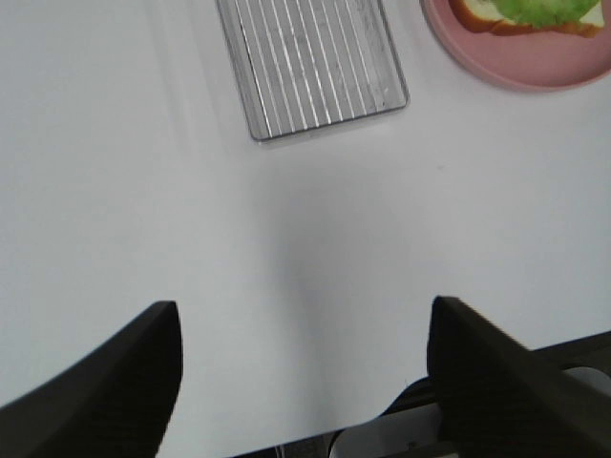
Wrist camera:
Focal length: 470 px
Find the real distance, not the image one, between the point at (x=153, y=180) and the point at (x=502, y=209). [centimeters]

30.8cm

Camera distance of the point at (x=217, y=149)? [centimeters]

41.7cm

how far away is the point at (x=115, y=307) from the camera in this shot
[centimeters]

39.7cm

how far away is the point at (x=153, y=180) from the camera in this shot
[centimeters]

41.2cm

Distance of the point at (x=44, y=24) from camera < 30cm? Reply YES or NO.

NO

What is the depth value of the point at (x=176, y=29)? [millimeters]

429mm

